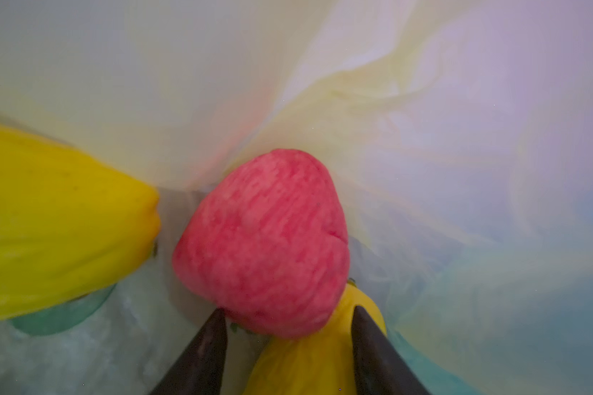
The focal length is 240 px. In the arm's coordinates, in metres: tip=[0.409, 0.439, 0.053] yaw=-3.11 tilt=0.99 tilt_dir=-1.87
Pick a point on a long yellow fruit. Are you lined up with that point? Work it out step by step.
Long yellow fruit: pixel (34, 222)
Where the gripper would land if lowered straight down: (284, 320)
Offset right in the image ≈ -0.077 m
Offset up in the image ≈ 0.023 m
Image right, in the arm's axes = (cos(yaw), sin(yaw)) = (cos(-3.11), sin(-3.11)) = (-1.000, -0.032)
Image up, in the arm's axes = (-sin(yaw), cos(yaw)) = (0.032, -1.000)
Move = offset right · image right + offset up · image up = -0.077 · (-1.000, -0.032) + 0.023 · (0.032, -1.000) = (0.078, -0.021) m
Target = tip + move = (0.409, 0.439) + (0.078, -0.021) = (0.487, 0.418) m
Distance to move = √(0.078² + (-0.021)²) = 0.081 m
Lined up (within 0.02 m)? 0.081 ≥ 0.02, so no
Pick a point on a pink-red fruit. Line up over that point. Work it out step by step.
Pink-red fruit: pixel (261, 244)
Where the gripper would land if lowered straight down: (284, 320)
Offset right in the image ≈ -0.018 m
Offset up in the image ≈ 0.023 m
Image right, in the arm's axes = (cos(yaw), sin(yaw)) = (cos(-3.11), sin(-3.11)) = (-1.000, -0.032)
Image up, in the arm's axes = (-sin(yaw), cos(yaw)) = (0.032, -1.000)
Move = offset right · image right + offset up · image up = -0.018 · (-1.000, -0.032) + 0.023 · (0.032, -1.000) = (0.019, -0.022) m
Target = tip + move = (0.409, 0.439) + (0.019, -0.022) = (0.428, 0.417) m
Distance to move = √(0.019² + (-0.022)²) = 0.029 m
Lined up to begin with (within 0.02 m)? 0.029 ≥ 0.02, so no
